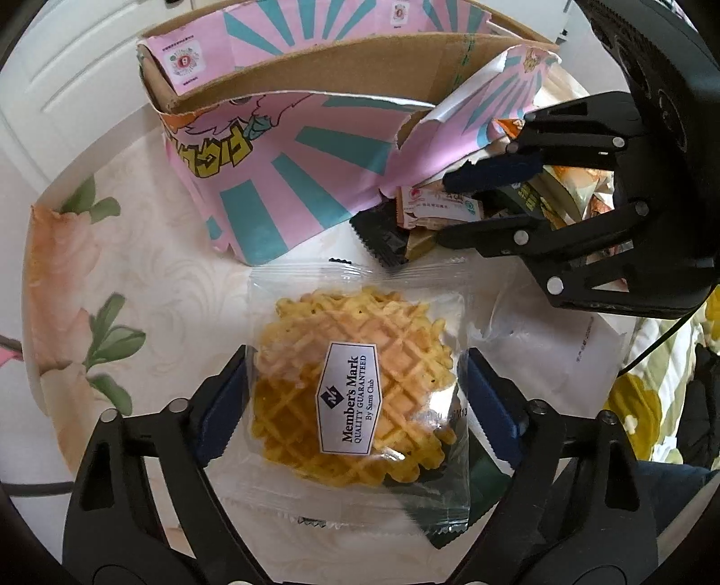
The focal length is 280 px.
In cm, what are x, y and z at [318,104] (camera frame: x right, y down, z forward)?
(-1.3, -5.2, 7.2)

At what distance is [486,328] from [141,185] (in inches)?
10.20

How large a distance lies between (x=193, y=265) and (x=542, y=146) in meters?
0.201

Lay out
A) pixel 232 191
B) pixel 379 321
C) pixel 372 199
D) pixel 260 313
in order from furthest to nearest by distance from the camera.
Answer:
pixel 372 199
pixel 260 313
pixel 379 321
pixel 232 191

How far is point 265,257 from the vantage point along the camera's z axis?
0.449 feet

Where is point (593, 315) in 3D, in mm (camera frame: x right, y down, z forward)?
(123, 22, 107)

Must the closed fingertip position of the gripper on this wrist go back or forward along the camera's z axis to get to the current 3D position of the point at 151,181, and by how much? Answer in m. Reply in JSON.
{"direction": "forward", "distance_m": 0.029}

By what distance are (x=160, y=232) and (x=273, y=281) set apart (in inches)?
3.58

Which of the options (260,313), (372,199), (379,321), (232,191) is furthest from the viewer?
(372,199)

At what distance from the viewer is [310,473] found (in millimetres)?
83

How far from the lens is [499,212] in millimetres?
162

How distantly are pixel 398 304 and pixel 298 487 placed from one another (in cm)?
9.9

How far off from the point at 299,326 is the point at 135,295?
0.114 meters

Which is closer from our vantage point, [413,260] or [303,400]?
[303,400]

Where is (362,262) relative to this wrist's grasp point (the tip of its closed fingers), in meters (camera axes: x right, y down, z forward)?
(0.002, -0.041, 0.016)

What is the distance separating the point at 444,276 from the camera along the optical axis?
5.75 inches

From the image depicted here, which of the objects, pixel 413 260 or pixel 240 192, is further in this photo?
pixel 413 260

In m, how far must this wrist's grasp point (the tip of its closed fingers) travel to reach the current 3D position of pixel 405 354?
0.035

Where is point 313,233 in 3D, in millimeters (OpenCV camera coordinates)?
(-25, -22, 147)

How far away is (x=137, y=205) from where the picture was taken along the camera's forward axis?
0.494 feet

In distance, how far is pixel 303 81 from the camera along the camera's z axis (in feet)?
0.211

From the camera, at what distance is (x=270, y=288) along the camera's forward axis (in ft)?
0.446

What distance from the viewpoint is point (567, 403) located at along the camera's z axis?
9.7 centimetres

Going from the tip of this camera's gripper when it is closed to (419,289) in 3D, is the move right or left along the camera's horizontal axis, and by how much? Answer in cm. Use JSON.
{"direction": "right", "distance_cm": 3.1}

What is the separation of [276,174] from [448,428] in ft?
0.377

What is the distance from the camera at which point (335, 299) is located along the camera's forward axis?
0.117 m
